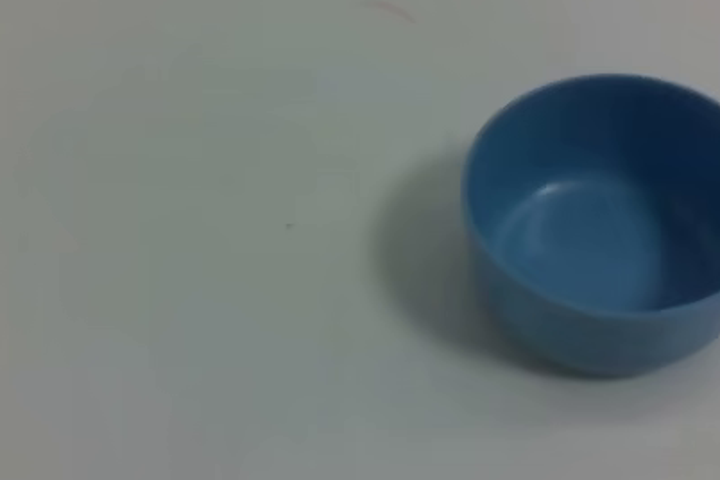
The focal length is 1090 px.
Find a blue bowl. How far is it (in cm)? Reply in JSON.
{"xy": [625, 197], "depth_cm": 46.5}
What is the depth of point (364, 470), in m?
0.402
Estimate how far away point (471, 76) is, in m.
0.534
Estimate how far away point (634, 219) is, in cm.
46.0
